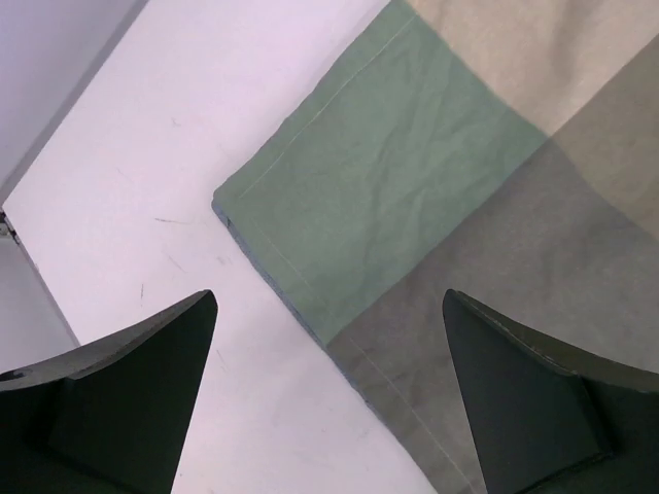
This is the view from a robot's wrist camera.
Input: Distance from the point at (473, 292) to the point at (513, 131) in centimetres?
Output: ~11.1cm
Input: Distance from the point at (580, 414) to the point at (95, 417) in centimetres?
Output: ~8.7cm
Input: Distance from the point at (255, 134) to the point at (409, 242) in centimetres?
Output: ~16.1cm
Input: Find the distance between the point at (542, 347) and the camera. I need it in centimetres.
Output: ~9.1cm
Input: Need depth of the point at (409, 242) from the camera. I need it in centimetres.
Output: ~29.4cm
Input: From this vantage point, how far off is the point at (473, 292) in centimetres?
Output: ~27.4cm
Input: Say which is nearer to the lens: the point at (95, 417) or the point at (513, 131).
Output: the point at (95, 417)
